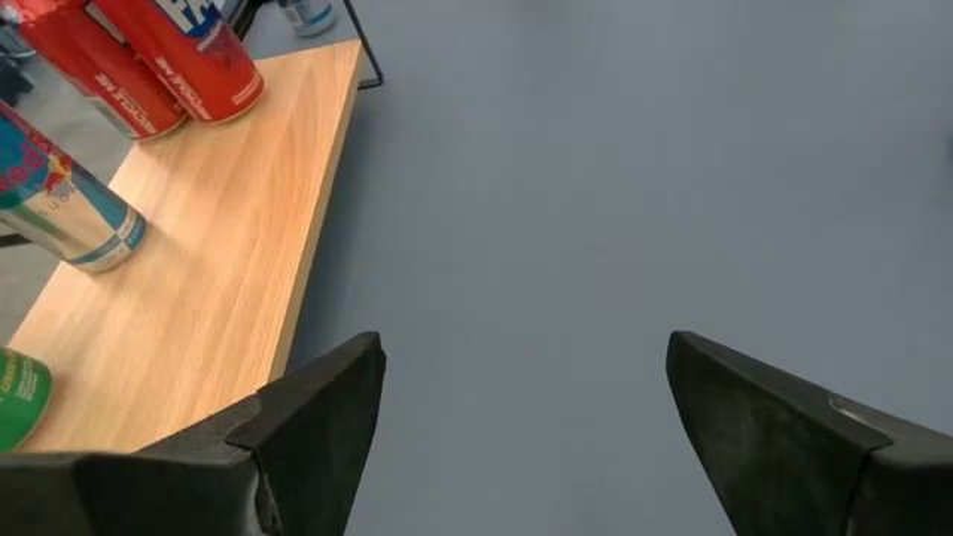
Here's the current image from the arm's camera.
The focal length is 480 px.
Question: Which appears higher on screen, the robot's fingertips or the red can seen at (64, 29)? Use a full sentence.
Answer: The red can seen at (64, 29) is higher in the shot.

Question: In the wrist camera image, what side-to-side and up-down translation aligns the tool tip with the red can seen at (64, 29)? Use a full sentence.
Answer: In the plane at right angles to the fingers, the tool must move to align with the red can seen at (64, 29) by 295 millimetres to the left and 100 millimetres up.

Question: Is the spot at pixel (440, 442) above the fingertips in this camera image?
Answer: No.

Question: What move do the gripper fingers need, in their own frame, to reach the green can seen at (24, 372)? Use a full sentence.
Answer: The end effector reaches the green can seen at (24, 372) with its fingertips after moving 252 millimetres to the left, 81 millimetres down and 122 millimetres forward.

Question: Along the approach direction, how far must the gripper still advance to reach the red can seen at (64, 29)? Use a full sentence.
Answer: The approach-axis offset between the TCP and the red can seen at (64, 29) is 265 millimetres.

